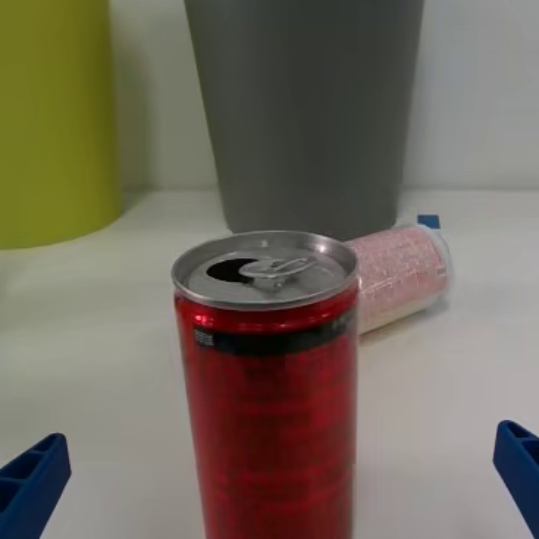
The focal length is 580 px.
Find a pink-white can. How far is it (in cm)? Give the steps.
Pixel: (398, 272)
Edge pixels: (396, 228), (407, 317)
Apparent size = sqrt((407 - 396)**2 + (317 - 228)**2) = 90 px
True size ~ 5.2 cm
Depth = focal length * true size / apparent size = 580 * 5.2 / 90 = 33.5 cm
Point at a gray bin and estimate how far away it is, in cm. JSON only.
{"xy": [307, 72], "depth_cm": 40.4}
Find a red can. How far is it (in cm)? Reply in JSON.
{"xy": [270, 416], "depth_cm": 15.1}
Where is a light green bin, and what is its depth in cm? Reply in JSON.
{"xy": [25, 93], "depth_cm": 44.1}
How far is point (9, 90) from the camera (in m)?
0.435
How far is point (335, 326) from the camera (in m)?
0.148
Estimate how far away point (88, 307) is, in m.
0.382
